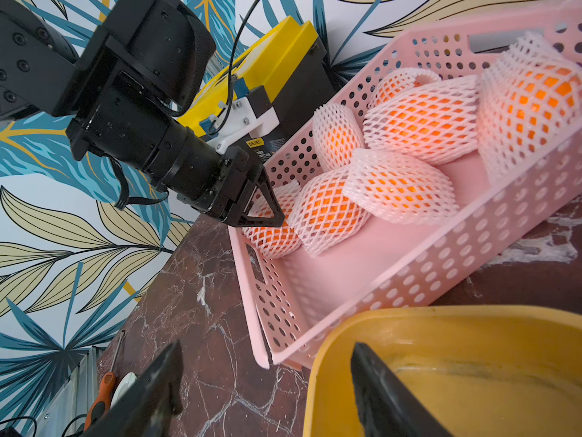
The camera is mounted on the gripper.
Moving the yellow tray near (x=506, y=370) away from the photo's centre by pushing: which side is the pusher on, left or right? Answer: left
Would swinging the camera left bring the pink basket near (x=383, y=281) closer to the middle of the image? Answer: no
